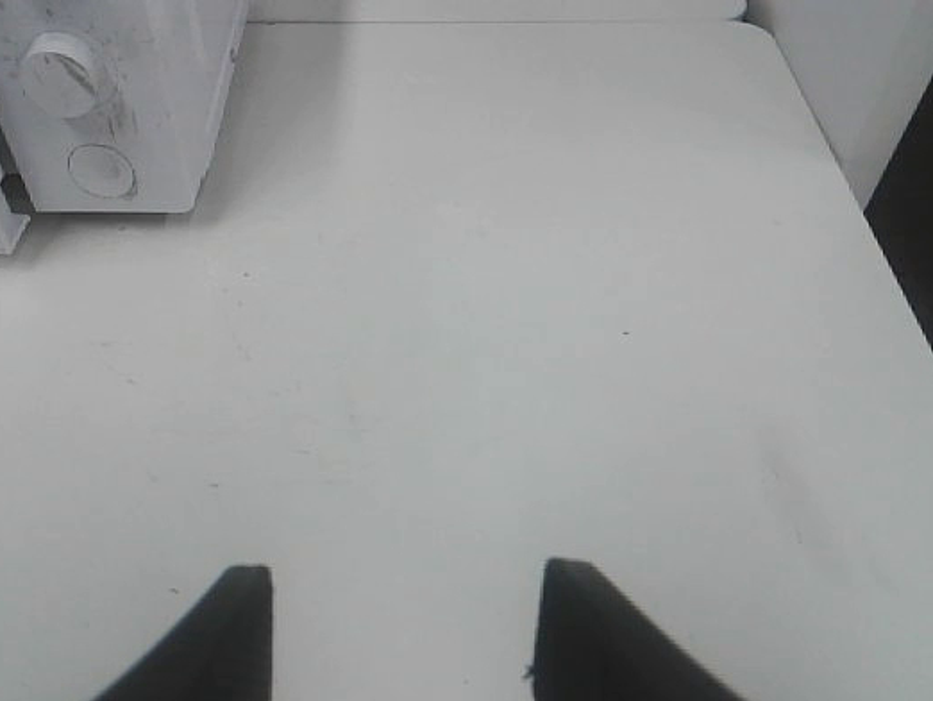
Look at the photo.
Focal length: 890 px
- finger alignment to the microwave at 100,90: left by 143 millimetres; up by 55 millimetres
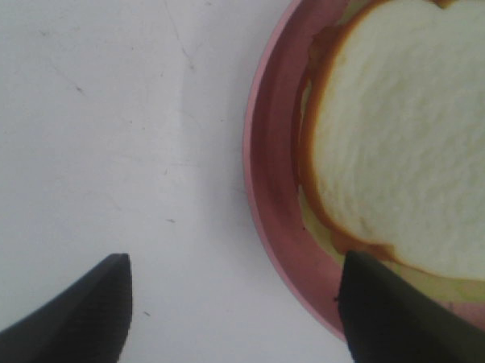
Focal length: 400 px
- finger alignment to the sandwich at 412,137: right by 67 millimetres; up by 33 millimetres
